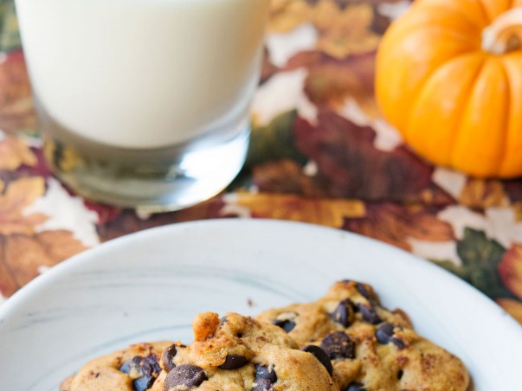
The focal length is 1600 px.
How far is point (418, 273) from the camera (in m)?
0.458
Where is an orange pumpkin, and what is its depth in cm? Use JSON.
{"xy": [492, 76], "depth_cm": 49.9}
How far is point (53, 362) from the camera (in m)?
0.431
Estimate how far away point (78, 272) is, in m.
0.443
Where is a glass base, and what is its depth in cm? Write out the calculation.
Position in the image: (145, 169)
Endpoints: (51, 167), (238, 171)
Size in the image = sqrt((238 - 51)^2 + (171 - 167)^2) = 187 px
Real size ≈ 5.8 cm
Distance from the camera = focal length * real size / size in the image = 1600 * 5.8 / 187 = 49.6 cm
